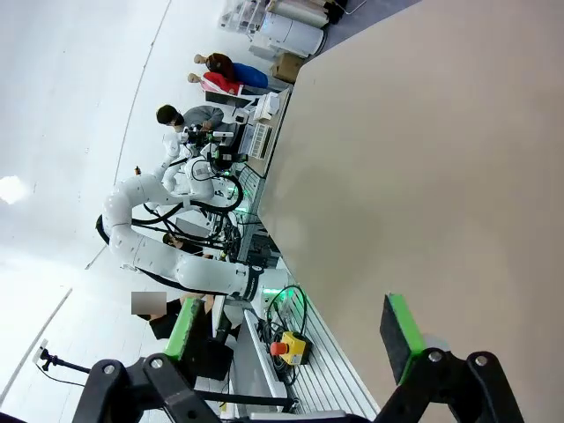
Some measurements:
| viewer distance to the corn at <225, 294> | corn not visible |
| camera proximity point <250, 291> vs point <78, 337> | point <250, 291> |
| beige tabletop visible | yes |
